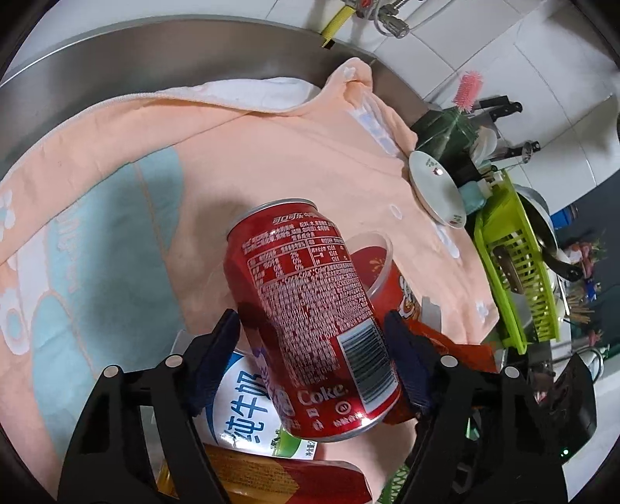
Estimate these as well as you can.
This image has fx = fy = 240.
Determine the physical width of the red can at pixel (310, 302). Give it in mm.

65 mm

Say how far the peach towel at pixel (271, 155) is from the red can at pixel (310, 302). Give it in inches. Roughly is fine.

8 in

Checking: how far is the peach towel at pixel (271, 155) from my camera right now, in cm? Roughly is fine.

26 cm

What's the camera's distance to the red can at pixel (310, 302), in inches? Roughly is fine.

4 in

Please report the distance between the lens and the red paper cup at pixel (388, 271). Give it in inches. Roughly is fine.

6 in

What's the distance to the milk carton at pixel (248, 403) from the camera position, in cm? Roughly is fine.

12 cm

